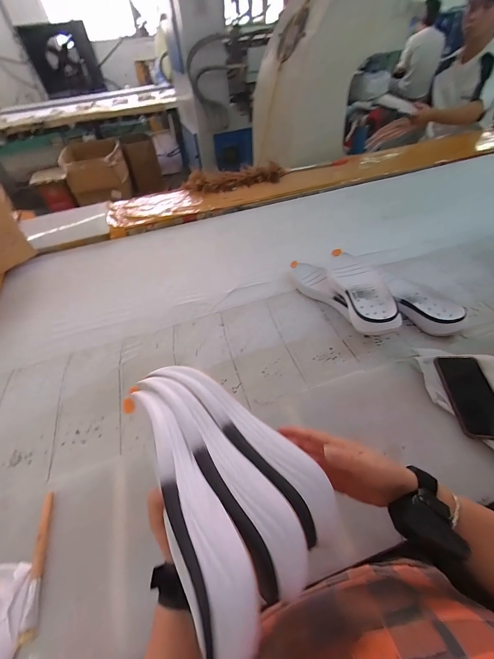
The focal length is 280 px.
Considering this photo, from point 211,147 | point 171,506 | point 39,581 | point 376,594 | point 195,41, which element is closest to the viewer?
point 171,506

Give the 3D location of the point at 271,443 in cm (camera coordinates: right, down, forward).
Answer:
(2.5, 12.0, 29.9)

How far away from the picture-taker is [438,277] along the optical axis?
764 millimetres

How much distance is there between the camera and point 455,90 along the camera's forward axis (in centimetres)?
116.9

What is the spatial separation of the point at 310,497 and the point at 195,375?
18.5 cm

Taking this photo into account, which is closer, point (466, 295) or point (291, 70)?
point (466, 295)

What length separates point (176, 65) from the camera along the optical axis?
1868mm

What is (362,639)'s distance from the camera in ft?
0.772

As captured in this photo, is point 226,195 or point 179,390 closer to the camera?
point 179,390

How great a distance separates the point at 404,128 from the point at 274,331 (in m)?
1.281

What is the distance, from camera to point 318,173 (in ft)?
4.250

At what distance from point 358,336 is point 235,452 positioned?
1.568 feet

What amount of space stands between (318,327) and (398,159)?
1044mm

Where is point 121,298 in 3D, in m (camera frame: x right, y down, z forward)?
(-0.392, -0.097, 0.886)

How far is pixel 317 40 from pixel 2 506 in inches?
61.07

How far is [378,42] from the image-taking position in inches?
38.58

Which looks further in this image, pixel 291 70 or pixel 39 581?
pixel 291 70

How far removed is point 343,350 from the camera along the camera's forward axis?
2.119ft

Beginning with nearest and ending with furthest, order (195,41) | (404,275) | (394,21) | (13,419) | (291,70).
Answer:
(13,419), (404,275), (394,21), (291,70), (195,41)

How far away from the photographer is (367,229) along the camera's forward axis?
95.0 centimetres

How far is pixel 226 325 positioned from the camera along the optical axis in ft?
2.378

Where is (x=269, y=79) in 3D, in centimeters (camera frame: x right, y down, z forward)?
(9.5, -106.3, 120.5)

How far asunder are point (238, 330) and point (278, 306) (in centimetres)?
12.7
